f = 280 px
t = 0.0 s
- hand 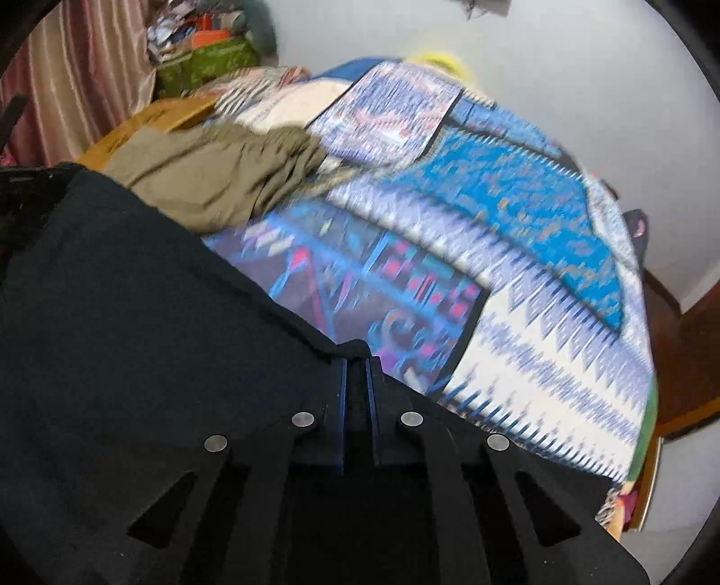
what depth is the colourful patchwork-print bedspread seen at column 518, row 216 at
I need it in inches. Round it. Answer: 8 inches
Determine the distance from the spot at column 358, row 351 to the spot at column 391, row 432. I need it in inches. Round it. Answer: 2 inches
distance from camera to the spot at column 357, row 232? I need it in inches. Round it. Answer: 7 inches
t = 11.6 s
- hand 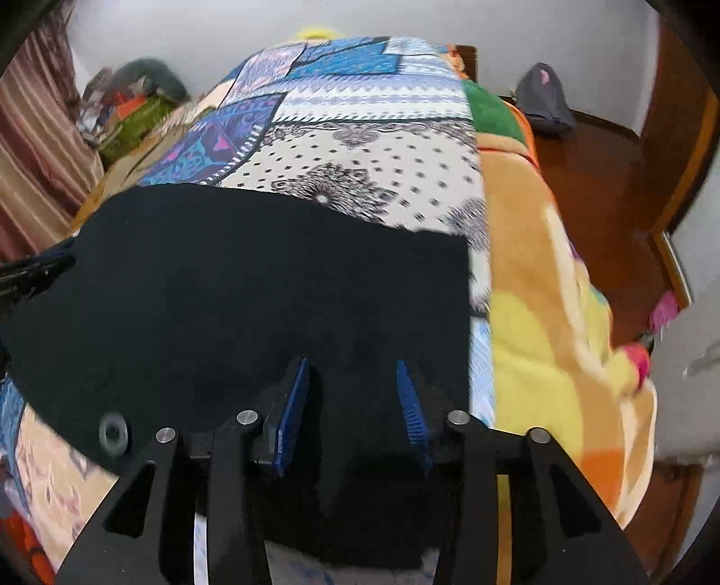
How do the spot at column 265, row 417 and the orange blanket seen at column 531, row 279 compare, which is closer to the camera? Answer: the spot at column 265, row 417
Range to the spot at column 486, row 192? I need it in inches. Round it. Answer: 7 inches
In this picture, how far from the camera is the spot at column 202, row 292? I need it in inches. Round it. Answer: 5 inches
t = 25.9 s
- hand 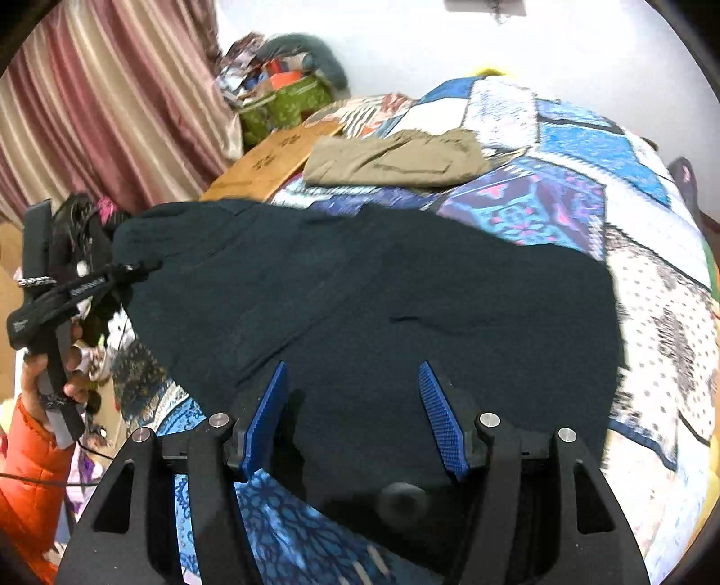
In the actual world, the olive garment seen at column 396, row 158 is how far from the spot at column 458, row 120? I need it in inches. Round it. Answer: 10 inches
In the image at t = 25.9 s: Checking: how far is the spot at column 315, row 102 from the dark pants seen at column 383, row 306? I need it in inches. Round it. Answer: 68 inches
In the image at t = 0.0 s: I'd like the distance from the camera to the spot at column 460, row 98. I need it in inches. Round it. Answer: 15 inches
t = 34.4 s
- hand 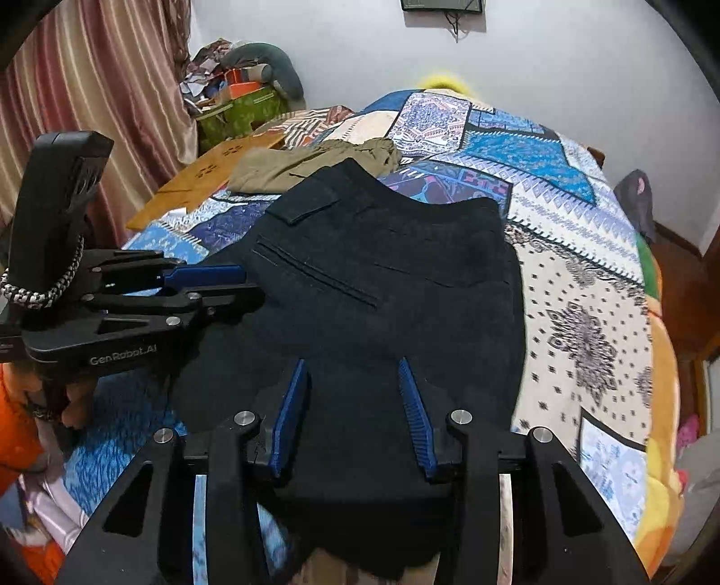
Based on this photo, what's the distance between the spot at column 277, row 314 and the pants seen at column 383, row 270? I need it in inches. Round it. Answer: 3 inches
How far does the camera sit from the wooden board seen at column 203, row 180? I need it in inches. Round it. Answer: 26 inches
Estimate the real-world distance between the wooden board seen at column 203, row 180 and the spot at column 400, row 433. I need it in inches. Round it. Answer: 32 inches
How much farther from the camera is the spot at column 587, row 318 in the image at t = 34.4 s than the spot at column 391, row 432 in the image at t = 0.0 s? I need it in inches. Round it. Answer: 5 inches
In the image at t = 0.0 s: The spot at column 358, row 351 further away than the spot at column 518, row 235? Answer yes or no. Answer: no
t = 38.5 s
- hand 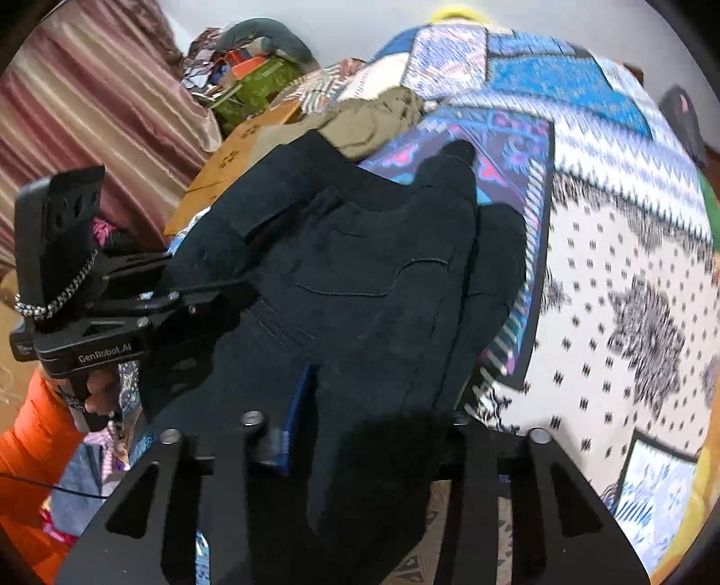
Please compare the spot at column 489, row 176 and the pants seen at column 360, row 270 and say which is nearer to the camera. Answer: the pants seen at column 360, row 270
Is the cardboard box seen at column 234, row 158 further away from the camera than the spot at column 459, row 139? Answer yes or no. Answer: yes
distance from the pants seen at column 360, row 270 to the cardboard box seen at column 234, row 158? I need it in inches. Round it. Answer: 29 inches
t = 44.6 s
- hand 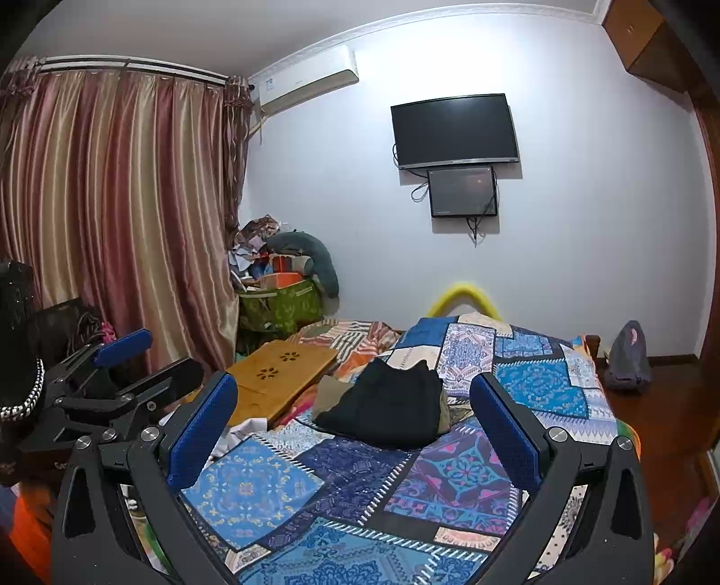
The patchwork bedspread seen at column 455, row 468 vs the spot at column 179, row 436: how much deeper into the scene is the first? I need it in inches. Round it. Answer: 13 inches
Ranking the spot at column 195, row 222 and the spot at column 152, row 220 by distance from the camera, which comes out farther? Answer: the spot at column 195, row 222
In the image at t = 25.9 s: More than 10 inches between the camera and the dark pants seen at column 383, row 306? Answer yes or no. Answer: no
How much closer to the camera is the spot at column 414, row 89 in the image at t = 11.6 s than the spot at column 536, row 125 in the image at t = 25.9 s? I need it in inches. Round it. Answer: 6 inches
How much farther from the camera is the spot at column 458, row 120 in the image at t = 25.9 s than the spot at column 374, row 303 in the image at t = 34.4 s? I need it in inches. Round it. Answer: 13 inches
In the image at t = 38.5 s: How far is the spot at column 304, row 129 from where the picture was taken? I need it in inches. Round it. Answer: 17 inches
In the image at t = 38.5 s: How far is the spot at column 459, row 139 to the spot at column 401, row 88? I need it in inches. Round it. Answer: 9 inches
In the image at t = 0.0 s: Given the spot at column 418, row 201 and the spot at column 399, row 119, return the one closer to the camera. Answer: the spot at column 418, row 201
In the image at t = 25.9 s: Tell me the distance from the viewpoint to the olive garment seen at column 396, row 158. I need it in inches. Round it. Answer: 16 inches
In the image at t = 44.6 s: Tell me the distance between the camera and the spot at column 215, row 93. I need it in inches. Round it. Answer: 65 inches
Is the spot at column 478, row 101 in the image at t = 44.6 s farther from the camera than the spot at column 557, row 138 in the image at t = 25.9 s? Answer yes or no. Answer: yes
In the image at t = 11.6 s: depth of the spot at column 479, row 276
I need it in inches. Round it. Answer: 6 inches
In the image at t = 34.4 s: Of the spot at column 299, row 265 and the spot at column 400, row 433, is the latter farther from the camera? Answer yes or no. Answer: no
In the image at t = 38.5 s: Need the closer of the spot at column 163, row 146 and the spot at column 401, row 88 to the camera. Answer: the spot at column 401, row 88
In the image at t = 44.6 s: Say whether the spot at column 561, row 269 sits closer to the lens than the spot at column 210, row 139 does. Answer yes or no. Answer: yes
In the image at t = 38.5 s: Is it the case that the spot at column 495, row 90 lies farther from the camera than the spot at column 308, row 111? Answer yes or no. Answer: no
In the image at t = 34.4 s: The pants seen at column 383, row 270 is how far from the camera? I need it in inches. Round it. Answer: 7 inches
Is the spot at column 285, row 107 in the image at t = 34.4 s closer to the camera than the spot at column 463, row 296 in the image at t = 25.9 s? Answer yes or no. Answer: no
